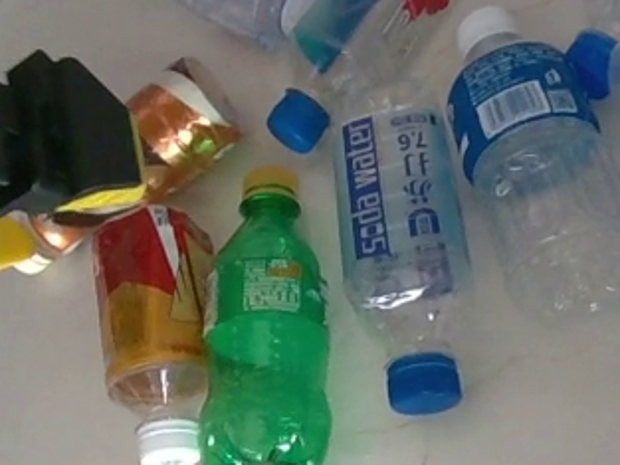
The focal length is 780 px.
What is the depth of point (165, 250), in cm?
39.5
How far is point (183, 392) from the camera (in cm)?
38.1
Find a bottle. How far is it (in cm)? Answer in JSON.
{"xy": [266, 414], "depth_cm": 34.3}
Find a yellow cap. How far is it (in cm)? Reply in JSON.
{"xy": [270, 179], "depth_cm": 40.5}
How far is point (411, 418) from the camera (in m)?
0.373
